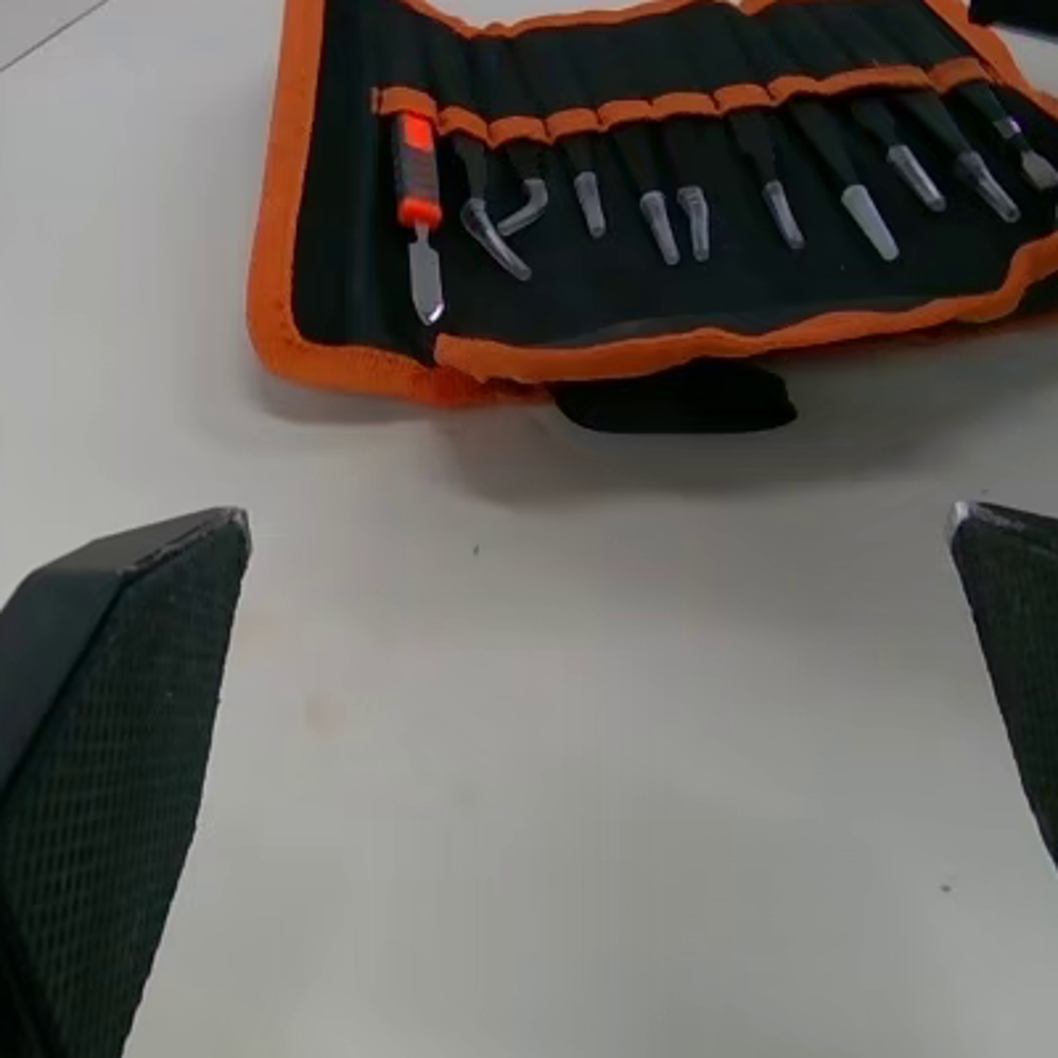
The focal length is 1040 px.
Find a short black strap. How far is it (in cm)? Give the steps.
Location: (673, 398)
Endpoints: (554, 396), (789, 396)
Size in the image = 789 - 554 = 235 px
Physical size: about 4.4 cm
Distance from the camera = focal length * physical size / size in the image = 1040 * 4.4 / 235 = 19.5 cm
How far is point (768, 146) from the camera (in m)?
0.253
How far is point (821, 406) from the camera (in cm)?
19.3
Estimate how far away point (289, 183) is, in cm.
23.1
